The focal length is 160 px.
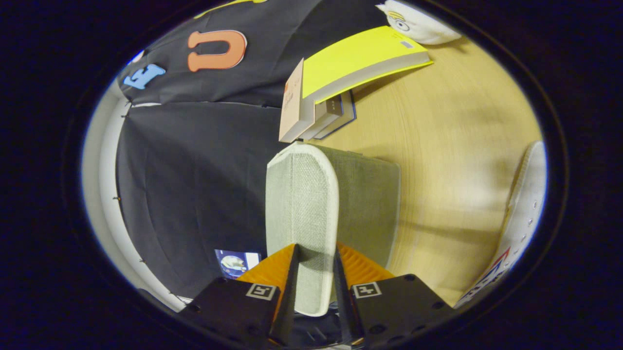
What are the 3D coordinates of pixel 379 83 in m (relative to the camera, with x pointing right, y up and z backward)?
(0.139, 0.243, -0.259)

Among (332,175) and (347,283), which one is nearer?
(347,283)

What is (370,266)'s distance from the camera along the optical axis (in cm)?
8.7

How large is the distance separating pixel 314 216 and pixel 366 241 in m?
0.096

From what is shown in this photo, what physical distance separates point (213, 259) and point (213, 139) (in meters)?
0.961

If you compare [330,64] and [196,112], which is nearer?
[330,64]

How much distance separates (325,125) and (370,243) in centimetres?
30.2

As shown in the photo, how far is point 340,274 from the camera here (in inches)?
3.15

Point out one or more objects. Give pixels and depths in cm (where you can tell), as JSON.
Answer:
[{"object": "storage box", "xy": [367, 204], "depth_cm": 17.5}, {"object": "desk", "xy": [452, 160]}, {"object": "white shoe", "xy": [523, 218]}]

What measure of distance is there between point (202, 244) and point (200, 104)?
104.5 cm

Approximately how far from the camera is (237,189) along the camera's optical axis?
0.864 meters

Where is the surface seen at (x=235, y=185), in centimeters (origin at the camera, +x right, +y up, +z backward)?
(-48.5, -4.4, -85.4)

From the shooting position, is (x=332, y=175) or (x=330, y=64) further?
(x=330, y=64)

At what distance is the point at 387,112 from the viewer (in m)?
0.250

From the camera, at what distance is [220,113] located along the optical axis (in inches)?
27.00

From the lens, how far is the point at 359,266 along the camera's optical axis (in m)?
0.089

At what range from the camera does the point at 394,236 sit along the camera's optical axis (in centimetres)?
21.1

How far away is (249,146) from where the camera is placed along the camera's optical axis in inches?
32.19
